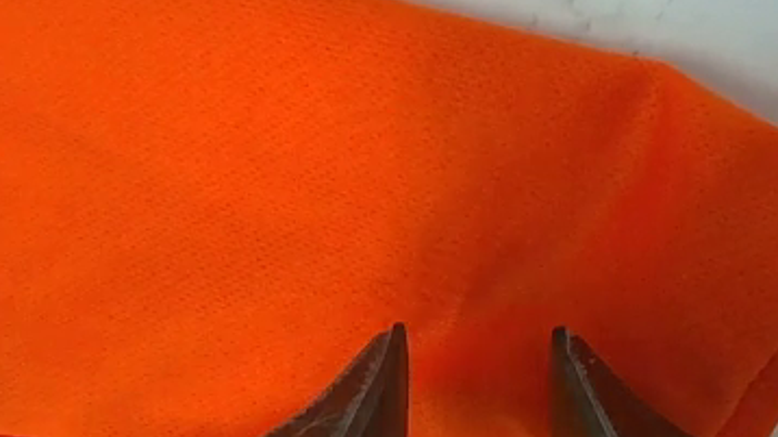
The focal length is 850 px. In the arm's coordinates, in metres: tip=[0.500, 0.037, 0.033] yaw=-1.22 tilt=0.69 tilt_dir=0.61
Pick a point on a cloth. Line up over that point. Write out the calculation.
Cloth: at (127, 179)
Spot straight below the gripper: (494, 327)
Offset right in the image ≈ -0.077 m
Offset up in the image ≈ 0.027 m
Image right, in the arm's axes = (cos(yaw), sin(yaw)) = (cos(-1.22), sin(-1.22)) = (0.344, -0.939)
Image up, in the arm's axes = (-sin(yaw), cos(yaw)) = (0.939, 0.344)
Move = offset right × image right + offset up × image up = -0.077 × (0.344, -0.939) + 0.027 × (0.939, 0.344) = (-0.001, 0.082) m
Goal = tip + move = (0.500, 0.037) + (-0.001, 0.082) = (0.499, 0.119) m
Distance to move = √((-0.001)² + 0.082²) = 0.082 m
Lined up to begin with (within 0.02 m)? 0.082 ≥ 0.02, so no
